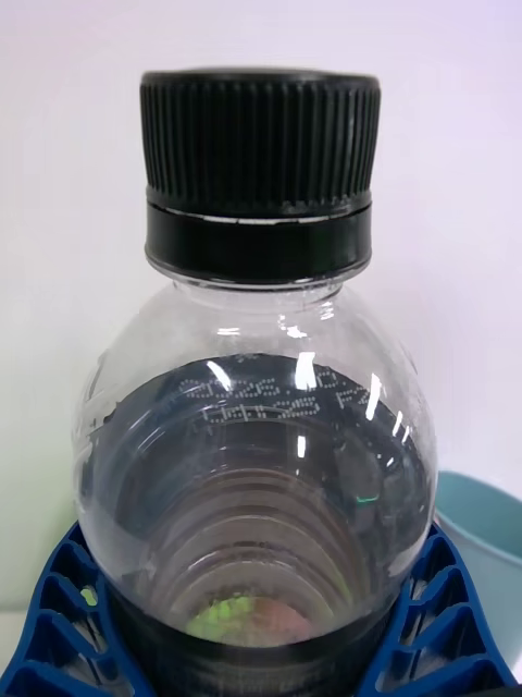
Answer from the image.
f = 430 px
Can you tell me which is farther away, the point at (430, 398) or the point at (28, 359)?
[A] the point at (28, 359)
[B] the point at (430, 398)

B

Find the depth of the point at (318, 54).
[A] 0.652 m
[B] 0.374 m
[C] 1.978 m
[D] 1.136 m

B

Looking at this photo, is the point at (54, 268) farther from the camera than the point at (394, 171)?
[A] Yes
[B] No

B

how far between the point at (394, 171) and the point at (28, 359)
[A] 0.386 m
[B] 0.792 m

A

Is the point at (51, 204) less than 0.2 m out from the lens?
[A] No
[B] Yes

A

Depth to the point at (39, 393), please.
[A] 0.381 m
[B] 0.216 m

A

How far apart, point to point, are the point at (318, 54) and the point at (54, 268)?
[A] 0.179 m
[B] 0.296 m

B

